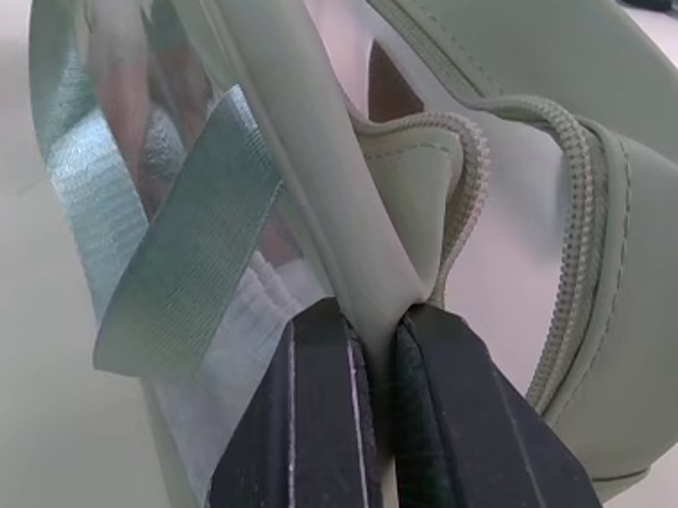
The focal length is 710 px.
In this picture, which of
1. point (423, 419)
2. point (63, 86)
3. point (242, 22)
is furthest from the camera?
point (63, 86)

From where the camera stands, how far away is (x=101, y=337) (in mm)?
151

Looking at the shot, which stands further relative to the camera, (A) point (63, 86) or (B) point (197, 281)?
(A) point (63, 86)

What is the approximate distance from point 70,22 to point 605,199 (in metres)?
0.157

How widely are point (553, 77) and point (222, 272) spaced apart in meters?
0.067

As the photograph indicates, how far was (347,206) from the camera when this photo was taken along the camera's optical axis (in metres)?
0.089

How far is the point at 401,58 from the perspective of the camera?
0.458ft

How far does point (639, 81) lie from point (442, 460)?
90 mm

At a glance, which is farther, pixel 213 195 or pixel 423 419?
pixel 213 195

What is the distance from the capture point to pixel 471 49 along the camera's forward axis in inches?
5.25

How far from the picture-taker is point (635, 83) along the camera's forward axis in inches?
5.01

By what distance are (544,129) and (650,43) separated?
0.119 ft

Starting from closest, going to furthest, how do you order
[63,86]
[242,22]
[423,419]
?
[423,419] < [242,22] < [63,86]

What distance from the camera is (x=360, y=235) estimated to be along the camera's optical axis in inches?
3.48

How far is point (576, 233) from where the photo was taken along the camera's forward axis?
10.2 centimetres

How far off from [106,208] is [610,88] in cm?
12.6

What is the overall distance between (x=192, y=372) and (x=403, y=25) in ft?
0.272

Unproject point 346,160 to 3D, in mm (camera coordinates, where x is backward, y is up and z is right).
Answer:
(-92, 12, 1)

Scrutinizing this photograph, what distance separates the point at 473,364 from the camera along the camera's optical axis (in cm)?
7.5

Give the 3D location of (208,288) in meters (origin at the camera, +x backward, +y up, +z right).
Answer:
(-0.130, -0.006, -0.024)

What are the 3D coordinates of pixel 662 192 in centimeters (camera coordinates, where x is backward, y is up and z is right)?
(-10.7, 0.9, 4.7)

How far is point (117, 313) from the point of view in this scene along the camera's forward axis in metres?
0.146
